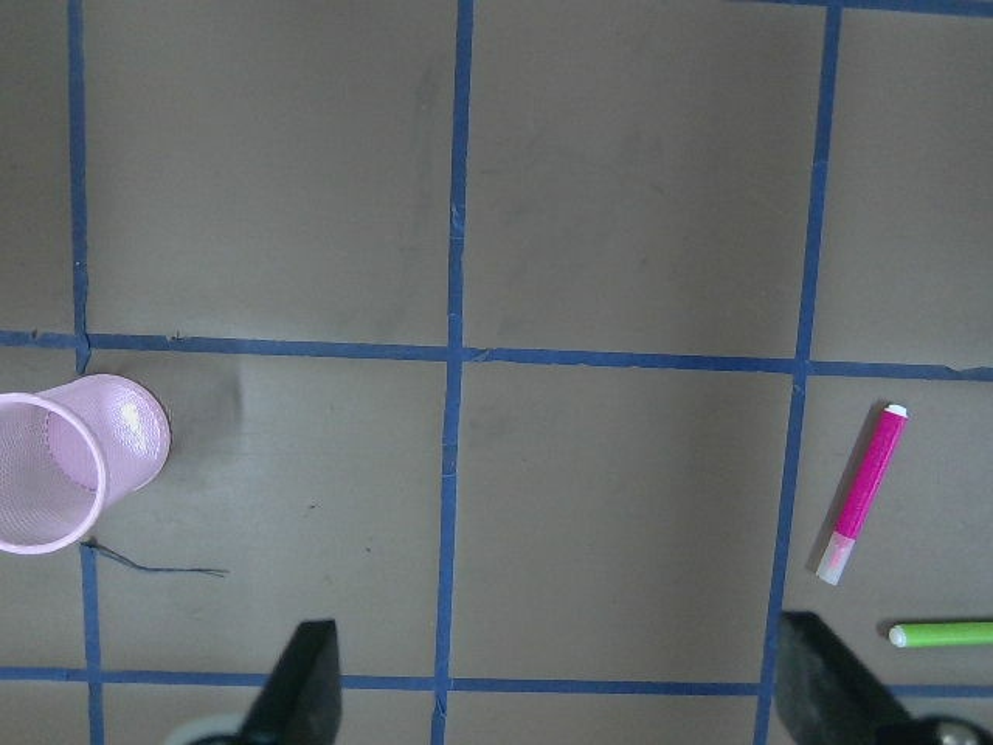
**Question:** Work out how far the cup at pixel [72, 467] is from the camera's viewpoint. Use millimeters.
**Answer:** About 476 millimetres

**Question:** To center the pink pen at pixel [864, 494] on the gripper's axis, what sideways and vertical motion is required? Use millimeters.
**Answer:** Right by 242 millimetres, then down by 58 millimetres

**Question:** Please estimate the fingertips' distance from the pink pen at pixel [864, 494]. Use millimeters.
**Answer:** About 418 millimetres

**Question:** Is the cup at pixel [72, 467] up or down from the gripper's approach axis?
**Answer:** Down

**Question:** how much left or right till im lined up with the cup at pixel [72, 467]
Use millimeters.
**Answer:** Left by 298 millimetres

